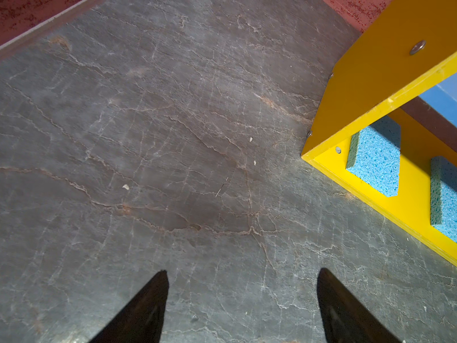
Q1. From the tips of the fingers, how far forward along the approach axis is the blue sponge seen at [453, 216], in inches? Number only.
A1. 6.3

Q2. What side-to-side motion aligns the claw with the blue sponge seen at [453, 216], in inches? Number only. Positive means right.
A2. 12.3

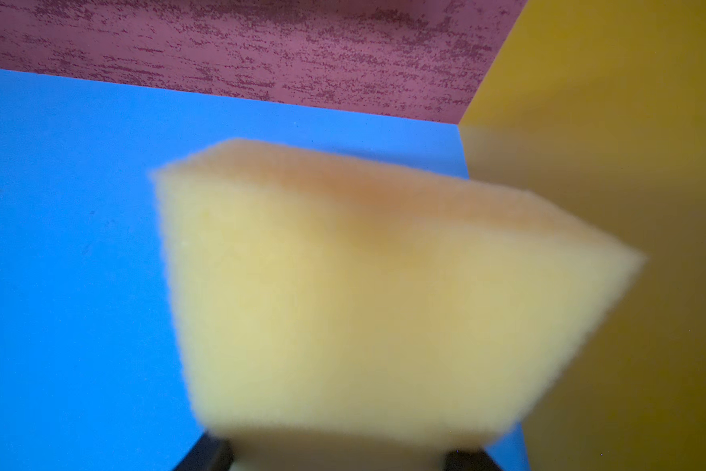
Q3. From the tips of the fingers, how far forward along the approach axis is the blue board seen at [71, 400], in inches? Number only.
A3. 0.2

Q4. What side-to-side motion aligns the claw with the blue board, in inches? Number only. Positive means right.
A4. -3.9

